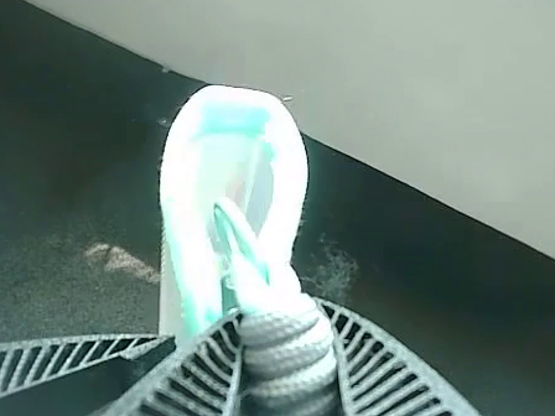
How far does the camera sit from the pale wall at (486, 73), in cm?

34.4

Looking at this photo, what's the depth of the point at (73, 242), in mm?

420

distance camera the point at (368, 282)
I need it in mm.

416

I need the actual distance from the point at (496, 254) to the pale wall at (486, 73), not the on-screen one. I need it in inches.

6.4

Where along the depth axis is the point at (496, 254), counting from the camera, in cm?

43.8

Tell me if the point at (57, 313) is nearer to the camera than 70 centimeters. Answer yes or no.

Yes.

